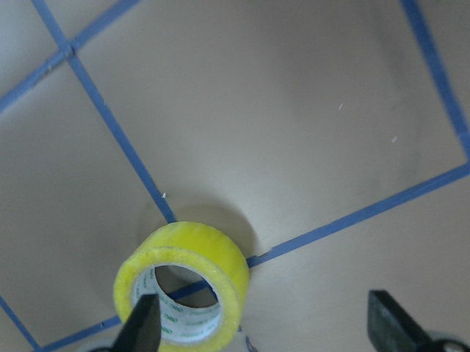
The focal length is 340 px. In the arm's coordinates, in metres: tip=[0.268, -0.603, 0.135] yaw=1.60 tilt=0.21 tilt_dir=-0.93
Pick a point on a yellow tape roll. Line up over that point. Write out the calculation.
Yellow tape roll: pixel (193, 246)
Going straight down, the gripper lands at: (278, 205)
Gap right in the image: about -0.066 m
Gap up in the image: about -0.024 m
Image right, in the arm's axes = (cos(yaw), sin(yaw)) = (cos(1.60), sin(1.60)) = (-0.029, 1.000)
Image up, in the arm's axes = (-sin(yaw), cos(yaw)) = (-1.000, -0.029)
Move = gap right * image right + gap up * image up = -0.066 * (-0.029, 1.000) + (-0.024) * (-1.000, -0.029) = (0.026, -0.065) m
New position = tip + move = (0.268, -0.603) + (0.026, -0.065) = (0.294, -0.668) m
Length of the move = sqrt(0.026^2 + (-0.065)^2) = 0.070 m
Already lined up (within 0.02 m)? 0.070 >= 0.02, so no
